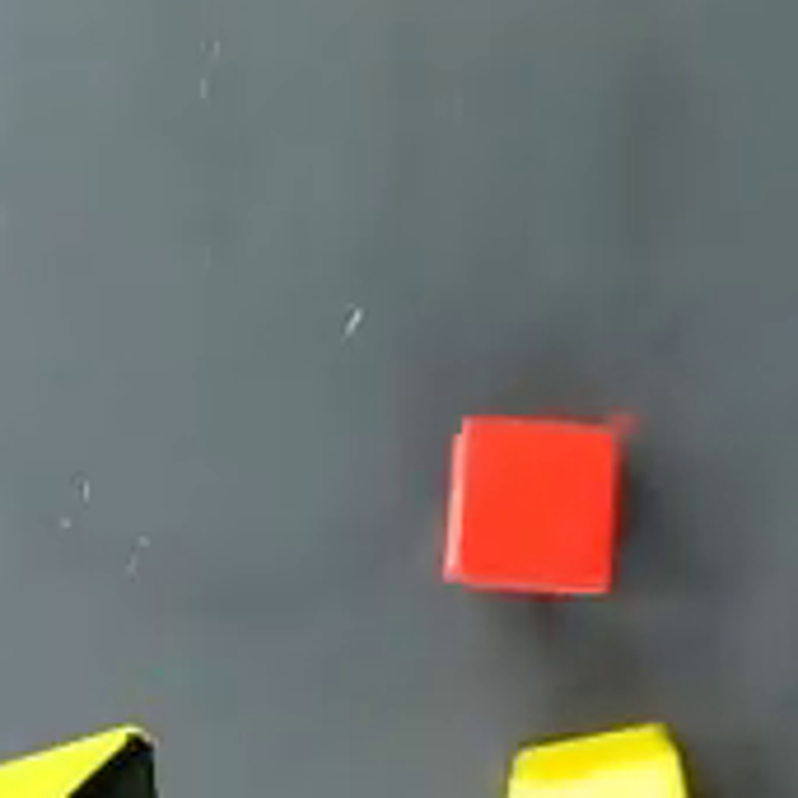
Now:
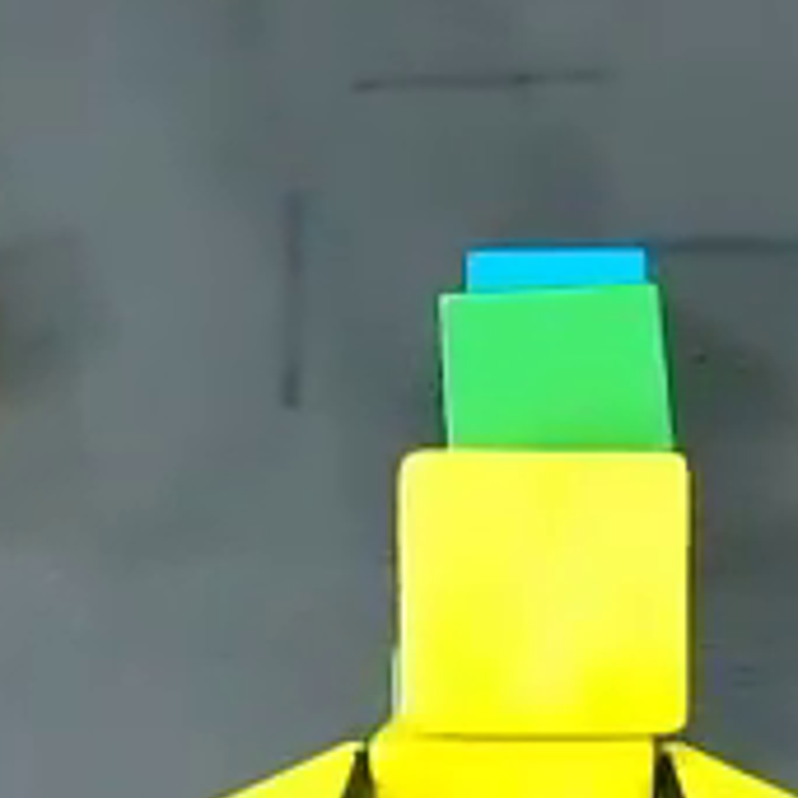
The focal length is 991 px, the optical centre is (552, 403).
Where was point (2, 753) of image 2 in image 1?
[586, 45]
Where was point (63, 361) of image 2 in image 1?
out of view
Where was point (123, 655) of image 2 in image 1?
out of view
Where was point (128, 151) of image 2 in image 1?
out of view
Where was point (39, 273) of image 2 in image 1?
out of view
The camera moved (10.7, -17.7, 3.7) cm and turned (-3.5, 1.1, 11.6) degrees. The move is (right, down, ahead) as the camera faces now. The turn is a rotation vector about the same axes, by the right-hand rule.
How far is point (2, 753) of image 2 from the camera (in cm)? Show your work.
Same point in image 1: (586, 45)
Lens distortion: too large to triangulate
Depth ≈ 18.5 cm
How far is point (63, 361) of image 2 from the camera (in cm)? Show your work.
Same point in image 1: out of view, so can't triangulate
Depth ≈ 19.2 cm
